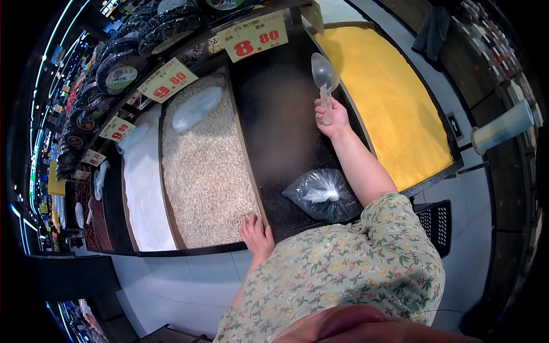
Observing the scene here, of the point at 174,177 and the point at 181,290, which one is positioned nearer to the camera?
the point at 174,177

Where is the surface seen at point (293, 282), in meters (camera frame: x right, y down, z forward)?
(0.020, 0.183, 0.236)

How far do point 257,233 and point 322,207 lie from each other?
20.5cm

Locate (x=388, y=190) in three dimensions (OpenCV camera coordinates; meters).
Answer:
(0.249, 0.054, 0.354)

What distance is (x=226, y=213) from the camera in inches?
22.76

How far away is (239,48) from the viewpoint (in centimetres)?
48.3

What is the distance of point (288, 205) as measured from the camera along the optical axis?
52.4 centimetres

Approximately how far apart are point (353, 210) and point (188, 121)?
64.4cm

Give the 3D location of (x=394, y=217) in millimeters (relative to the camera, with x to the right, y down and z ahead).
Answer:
(204, 91, 259)

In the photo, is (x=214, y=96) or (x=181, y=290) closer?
(x=214, y=96)

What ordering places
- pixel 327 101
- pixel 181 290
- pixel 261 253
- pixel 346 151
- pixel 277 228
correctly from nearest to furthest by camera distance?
pixel 346 151, pixel 327 101, pixel 261 253, pixel 277 228, pixel 181 290

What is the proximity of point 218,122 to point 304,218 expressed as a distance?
0.452 metres

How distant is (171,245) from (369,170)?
79.6 centimetres

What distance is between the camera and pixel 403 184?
0.487m

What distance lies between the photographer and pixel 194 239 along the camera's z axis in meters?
0.615

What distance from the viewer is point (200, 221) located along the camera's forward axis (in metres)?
0.584

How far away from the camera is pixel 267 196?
1.783 ft

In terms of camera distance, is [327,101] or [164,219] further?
[164,219]

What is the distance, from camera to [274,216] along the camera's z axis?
0.538 metres

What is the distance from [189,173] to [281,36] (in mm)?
600

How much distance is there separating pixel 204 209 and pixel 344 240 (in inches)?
19.03

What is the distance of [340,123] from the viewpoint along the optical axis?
1.328 feet

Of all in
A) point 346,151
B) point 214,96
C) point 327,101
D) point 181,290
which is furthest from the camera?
point 181,290
